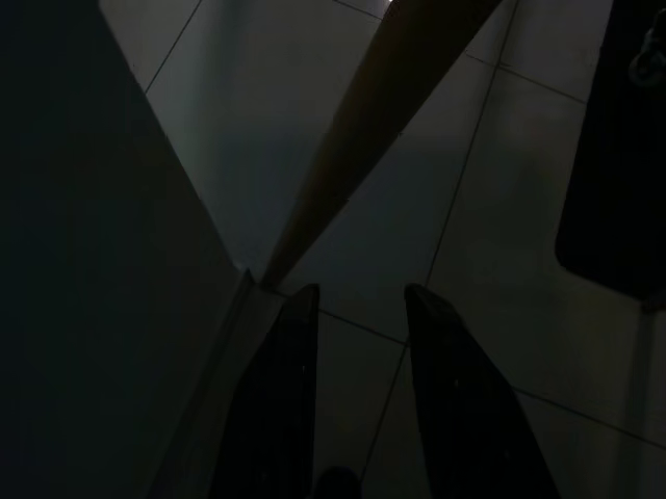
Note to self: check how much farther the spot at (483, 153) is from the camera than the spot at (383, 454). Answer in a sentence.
The difference in camera distance, the spot at (483, 153) minus the spot at (383, 454), is 144 mm.
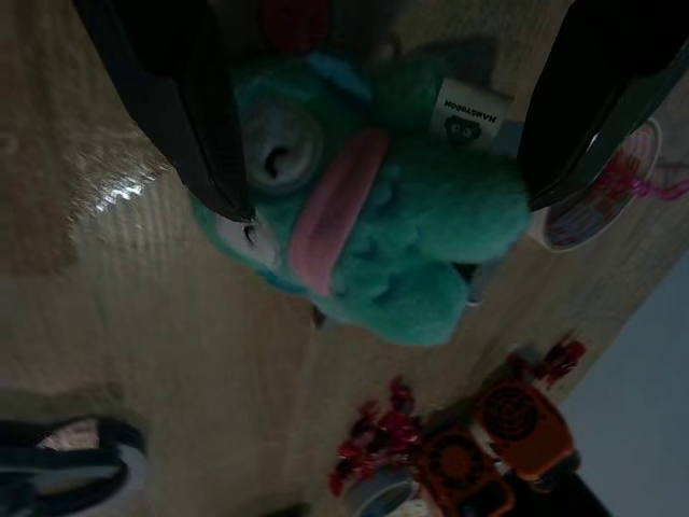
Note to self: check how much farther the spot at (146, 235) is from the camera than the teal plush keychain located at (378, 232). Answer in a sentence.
The difference in camera distance, the spot at (146, 235) minus the teal plush keychain located at (378, 232), is 40 mm.
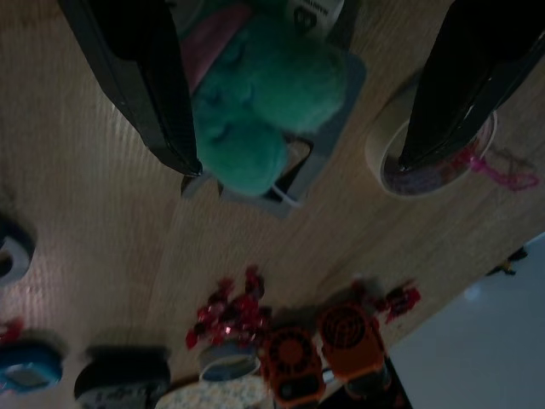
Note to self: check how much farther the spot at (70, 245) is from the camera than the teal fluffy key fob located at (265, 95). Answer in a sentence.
The difference in camera distance, the spot at (70, 245) minus the teal fluffy key fob located at (265, 95), is 126 mm.
